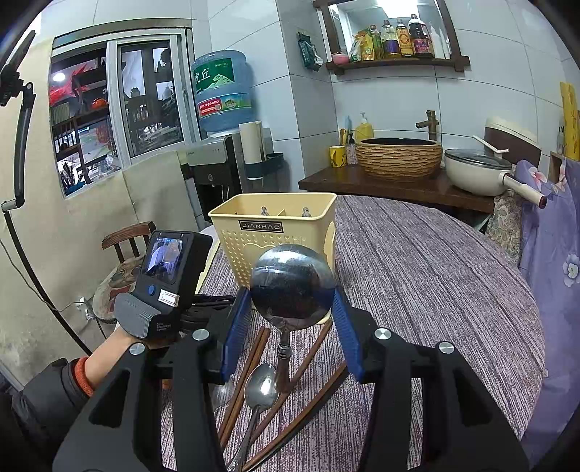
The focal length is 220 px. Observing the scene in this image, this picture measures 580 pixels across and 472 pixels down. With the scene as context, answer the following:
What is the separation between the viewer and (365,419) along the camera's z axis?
150mm

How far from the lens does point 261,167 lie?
0.852 m

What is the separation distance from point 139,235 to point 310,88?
99.7cm

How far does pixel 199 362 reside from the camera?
0.200 feet

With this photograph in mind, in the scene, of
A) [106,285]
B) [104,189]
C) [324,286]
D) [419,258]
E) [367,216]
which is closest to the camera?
[324,286]

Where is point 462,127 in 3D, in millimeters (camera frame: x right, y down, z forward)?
(839, -518, 749)

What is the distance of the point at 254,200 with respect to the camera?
301 mm

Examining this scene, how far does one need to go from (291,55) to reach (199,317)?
1.042 m

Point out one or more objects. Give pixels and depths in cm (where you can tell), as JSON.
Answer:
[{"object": "sliding window", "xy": [145, 105]}, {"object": "dark wooden wall shelf", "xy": [395, 64], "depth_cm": 76.1}, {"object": "round steel ladle", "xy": [292, 281], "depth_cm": 11.1}, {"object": "brown wooden chair", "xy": [127, 236], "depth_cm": 71.2}]

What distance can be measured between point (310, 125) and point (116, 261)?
1.071 metres

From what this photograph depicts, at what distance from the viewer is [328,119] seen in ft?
3.520

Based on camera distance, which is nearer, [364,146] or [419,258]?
[419,258]

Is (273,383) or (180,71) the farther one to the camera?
(180,71)

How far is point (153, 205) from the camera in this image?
2.932 ft

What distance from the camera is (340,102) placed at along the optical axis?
107.8 centimetres

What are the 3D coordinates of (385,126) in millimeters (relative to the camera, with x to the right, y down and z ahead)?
(499, -565, 1000)

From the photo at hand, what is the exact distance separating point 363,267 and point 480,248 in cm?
26.7

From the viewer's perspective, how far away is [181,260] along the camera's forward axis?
0.624 feet
